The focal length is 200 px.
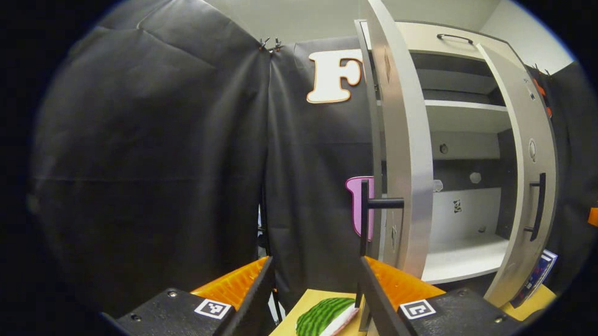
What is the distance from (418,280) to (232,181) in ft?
1.786

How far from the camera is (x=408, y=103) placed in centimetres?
10.8

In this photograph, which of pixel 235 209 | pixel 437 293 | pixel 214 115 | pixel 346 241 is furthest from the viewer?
pixel 346 241

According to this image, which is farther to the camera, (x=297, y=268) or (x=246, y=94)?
(x=297, y=268)

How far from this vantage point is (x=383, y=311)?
0.201ft

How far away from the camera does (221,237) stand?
1.600ft

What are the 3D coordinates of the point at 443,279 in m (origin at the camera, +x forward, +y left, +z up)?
(0.267, -0.308, -0.277)

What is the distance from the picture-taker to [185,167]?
0.398 metres

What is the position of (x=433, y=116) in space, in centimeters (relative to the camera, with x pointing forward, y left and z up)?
(38.6, -33.3, 15.1)

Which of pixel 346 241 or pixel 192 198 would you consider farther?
pixel 346 241

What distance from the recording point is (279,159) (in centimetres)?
72.2

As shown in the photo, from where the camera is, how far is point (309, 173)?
723mm

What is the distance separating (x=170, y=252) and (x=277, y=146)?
545 millimetres

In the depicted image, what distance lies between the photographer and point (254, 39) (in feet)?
2.101

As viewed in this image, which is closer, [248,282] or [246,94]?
[248,282]

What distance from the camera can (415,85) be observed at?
0.107m

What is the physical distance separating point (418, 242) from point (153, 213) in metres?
0.437

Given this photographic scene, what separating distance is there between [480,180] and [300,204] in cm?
68.0

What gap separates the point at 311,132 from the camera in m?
0.722

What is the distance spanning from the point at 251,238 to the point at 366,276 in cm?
59.3

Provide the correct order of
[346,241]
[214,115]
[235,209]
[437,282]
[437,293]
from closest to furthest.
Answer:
[437,293]
[437,282]
[214,115]
[235,209]
[346,241]

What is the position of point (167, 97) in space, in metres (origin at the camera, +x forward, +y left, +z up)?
(0.336, 0.298, 0.178)

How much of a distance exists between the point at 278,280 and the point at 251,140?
675 millimetres
